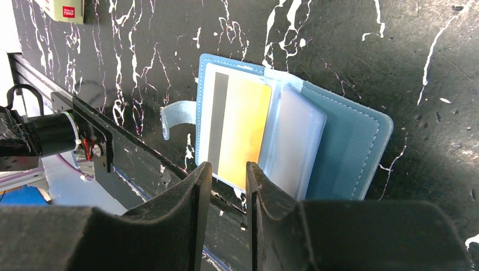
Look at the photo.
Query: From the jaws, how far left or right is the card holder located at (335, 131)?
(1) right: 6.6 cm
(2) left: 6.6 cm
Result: (1)
